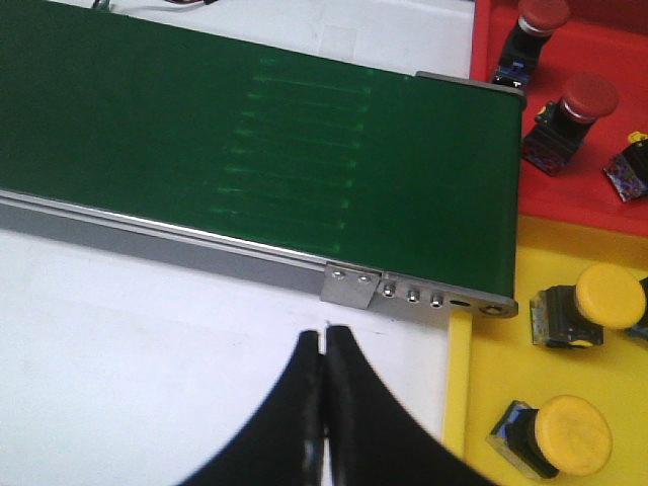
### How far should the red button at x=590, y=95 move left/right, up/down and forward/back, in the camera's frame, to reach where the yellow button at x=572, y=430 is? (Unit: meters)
left 0.058 m / down 0.192 m / back 0.092 m

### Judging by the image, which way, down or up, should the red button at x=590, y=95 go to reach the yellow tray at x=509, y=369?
down

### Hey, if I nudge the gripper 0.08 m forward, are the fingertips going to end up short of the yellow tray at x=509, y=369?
yes

